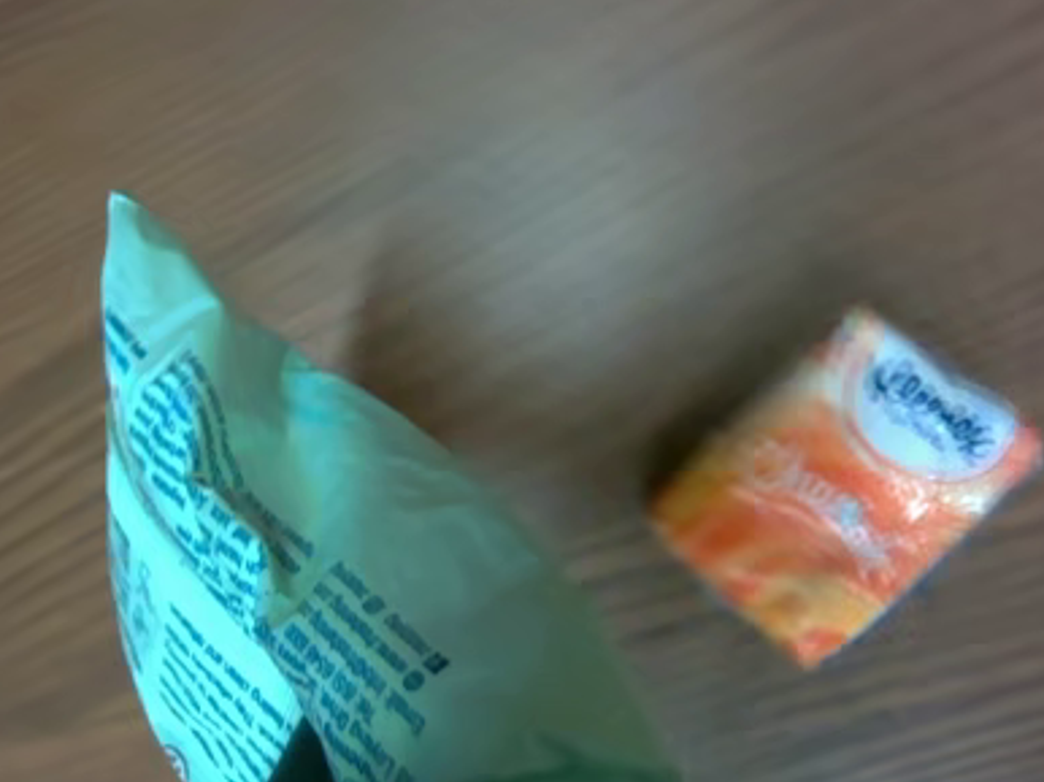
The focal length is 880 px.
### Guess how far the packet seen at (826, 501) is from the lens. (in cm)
20.2 centimeters

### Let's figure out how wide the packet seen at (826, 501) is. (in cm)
7.1 centimeters

